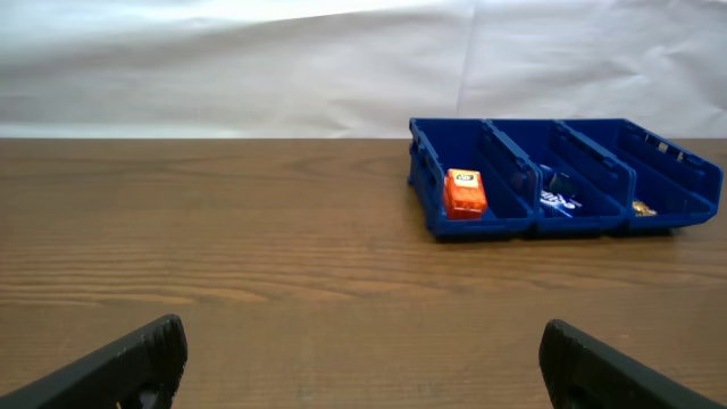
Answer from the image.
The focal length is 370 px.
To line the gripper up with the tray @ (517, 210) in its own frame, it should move 15.0 cm right and 10.1 cm down.
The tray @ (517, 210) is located 33.2 cm from the end effector's fingertips.
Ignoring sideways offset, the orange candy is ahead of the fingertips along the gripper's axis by 28.5 cm.
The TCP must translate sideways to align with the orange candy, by 9.6 cm right.
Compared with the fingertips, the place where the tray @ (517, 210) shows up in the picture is higher.
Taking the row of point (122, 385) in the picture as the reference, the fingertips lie above it.
